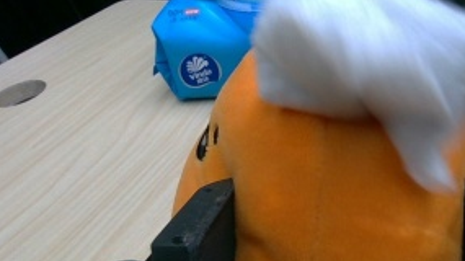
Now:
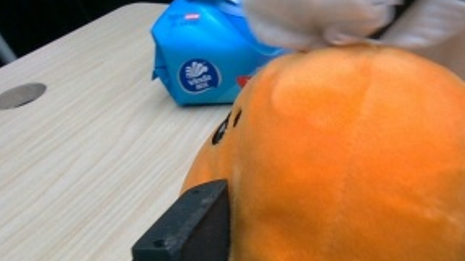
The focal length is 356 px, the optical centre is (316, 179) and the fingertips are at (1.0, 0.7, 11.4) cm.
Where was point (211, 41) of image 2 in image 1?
[211, 36]
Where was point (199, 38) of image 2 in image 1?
[199, 33]
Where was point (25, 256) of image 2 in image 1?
[37, 249]
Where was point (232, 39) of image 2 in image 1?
[231, 34]
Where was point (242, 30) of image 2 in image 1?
[241, 24]
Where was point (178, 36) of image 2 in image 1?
[178, 31]
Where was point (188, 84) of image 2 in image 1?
[189, 78]
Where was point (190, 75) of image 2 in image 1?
[191, 70]
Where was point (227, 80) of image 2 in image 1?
[227, 74]
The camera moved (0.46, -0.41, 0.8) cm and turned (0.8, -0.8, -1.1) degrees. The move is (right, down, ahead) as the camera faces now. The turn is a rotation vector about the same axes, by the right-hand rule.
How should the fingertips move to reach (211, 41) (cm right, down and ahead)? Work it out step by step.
Same point in image 1: (211, 36)
Lens distortion: small
Corrected for the turn = (211, 36) rotated by (-0.8, 0.8, 1.1) degrees = (220, 40)
Parallax in x = 220 − 211 = 9 px, too small to triangulate
Depth by eye ≈ 27.3 cm
Right of the camera = (x − centre x) × depth / focal length = (211 − 316) × 27.3 / 356 = -8.1 cm
Down from the camera = (y − centre y) × depth / focal length = (41 − 179) × 27.3 / 356 = -10.6 cm
Offset = (right, down, depth) − fingertips = (-8.1, -10.6, 27.3) − (1.0, 0.7, 11.4) = (-9.1, -11.3, 15.9) cm
If I closed now, would that point be between the fingertips? no
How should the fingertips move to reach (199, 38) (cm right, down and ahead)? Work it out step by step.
Same point in image 1: (199, 33)
Lens distortion: small, but the parallax is too slight for a reliable depth
Depth by eye ≈ 27.3 cm
Right of the camera ≈ -9.0 cm
Down from the camera ≈ -11.0 cm
Offset = (right, down, depth) − fingertips = (-9.0, -11.0, 27.3) − (1.0, 0.7, 11.4) = (-10.0, -11.7, 15.9) cm
If I closed now, would that point be between the fingertips? no
